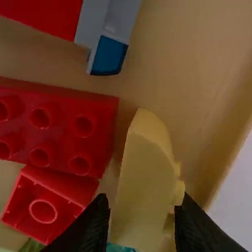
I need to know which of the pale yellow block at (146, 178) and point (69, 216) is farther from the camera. Point (69, 216)
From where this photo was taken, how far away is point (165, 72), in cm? About 8.8 cm
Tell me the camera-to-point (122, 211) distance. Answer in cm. About 7.8 cm
